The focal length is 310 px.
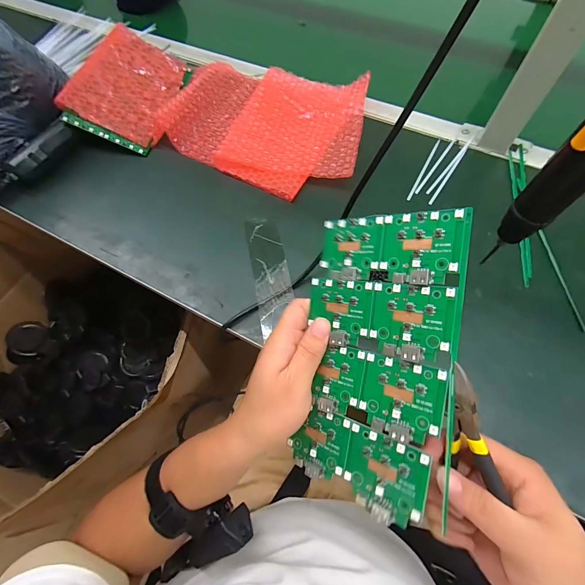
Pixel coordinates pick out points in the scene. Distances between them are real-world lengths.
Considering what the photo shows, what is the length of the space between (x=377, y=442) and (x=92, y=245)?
426 millimetres

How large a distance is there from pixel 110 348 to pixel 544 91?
102.9 centimetres

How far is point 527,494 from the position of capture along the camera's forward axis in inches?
8.10

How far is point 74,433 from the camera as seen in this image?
0.804 metres

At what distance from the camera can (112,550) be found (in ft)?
0.990

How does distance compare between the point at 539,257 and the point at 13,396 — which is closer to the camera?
the point at 539,257

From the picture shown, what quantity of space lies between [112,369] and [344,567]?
807 millimetres

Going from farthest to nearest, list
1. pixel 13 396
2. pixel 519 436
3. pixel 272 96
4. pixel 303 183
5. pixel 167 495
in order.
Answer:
pixel 13 396 > pixel 272 96 > pixel 303 183 > pixel 519 436 > pixel 167 495

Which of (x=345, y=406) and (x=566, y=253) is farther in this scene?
(x=566, y=253)

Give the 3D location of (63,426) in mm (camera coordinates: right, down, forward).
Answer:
(-587, 342, 799)

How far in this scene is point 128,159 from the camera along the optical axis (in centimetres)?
47.5

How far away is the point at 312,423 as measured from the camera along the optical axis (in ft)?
0.870

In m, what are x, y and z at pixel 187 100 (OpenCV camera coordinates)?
(-0.161, -0.295, 0.480)

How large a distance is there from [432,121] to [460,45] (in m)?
0.334

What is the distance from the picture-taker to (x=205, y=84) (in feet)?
1.658

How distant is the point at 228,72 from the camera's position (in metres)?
0.535

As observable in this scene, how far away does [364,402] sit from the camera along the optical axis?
0.241 metres

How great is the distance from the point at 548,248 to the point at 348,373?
32.6 cm

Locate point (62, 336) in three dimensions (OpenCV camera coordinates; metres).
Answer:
(-0.607, 0.117, 0.826)

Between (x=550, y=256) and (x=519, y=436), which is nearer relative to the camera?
(x=519, y=436)

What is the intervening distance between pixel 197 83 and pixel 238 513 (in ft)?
1.924

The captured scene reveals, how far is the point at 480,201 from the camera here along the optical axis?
0.412 m

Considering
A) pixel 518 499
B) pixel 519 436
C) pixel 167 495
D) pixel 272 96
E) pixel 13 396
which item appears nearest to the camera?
pixel 518 499
